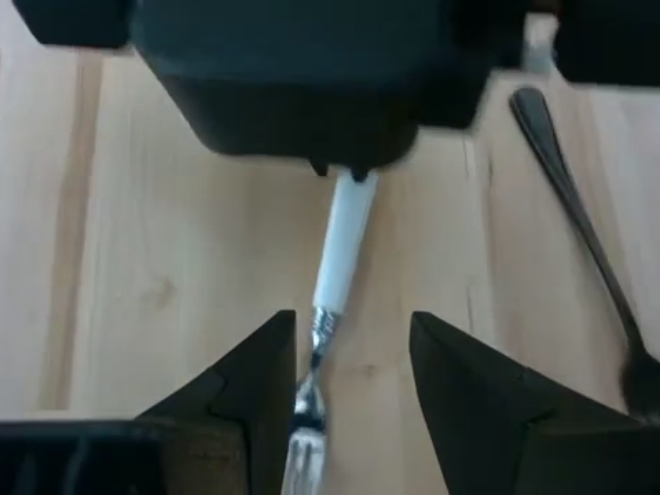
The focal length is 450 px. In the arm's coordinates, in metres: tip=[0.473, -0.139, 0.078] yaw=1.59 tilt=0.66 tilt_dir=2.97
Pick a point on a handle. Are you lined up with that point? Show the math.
Handle: pixel (355, 193)
Spot straight below the gripper: (313, 352)
Offset right in the image ≈ 0.017 m
Offset up in the image ≈ 0.068 m
Image right, in the arm's axes = (cos(yaw), sin(yaw)) = (cos(1.59), sin(1.59)) = (-0.019, 1.000)
Image up, in the arm's axes = (-sin(yaw), cos(yaw)) = (-1.000, -0.019)
Move = offset right · image right + offset up · image up = 0.017 · (-0.019, 1.000) + 0.068 · (-1.000, -0.019) = (-0.068, 0.016) m
Target = tip + move = (0.473, -0.139) + (-0.068, 0.016) = (0.405, -0.123) m
Length of the move = √((-0.068)² + 0.016²) = 0.070 m
Lined up (within 0.02 m)? 0.070 ≥ 0.02, so no
